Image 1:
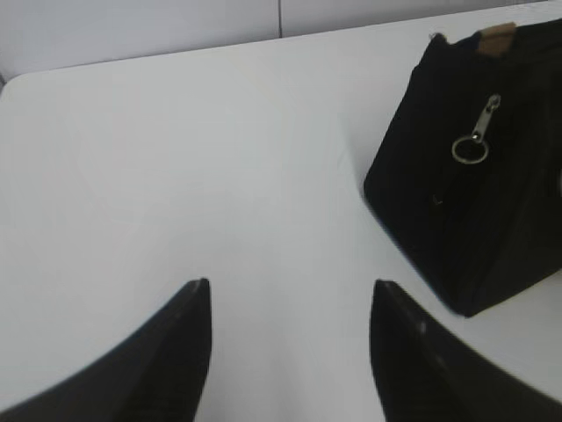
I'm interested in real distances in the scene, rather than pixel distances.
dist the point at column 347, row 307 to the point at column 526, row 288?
Best guess: 144 mm.

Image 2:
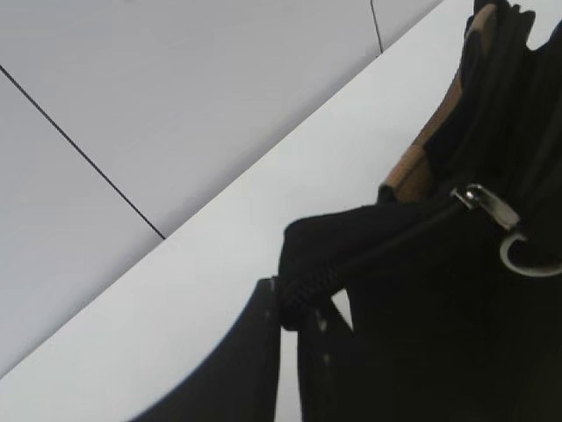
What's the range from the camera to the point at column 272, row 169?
Roughly 446 mm.

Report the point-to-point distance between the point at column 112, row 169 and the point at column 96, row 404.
That's roughly 191 mm.

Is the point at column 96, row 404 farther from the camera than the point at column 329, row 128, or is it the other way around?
It's the point at column 329, row 128.

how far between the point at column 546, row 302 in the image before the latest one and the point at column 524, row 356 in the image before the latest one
Roughly 53 mm.

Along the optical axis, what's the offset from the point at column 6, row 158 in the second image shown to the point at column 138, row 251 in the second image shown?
111 mm more distance.

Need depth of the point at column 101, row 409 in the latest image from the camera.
It's about 337 mm away.

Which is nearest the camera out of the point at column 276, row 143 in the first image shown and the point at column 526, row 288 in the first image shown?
The point at column 526, row 288 in the first image shown is nearer the lens.

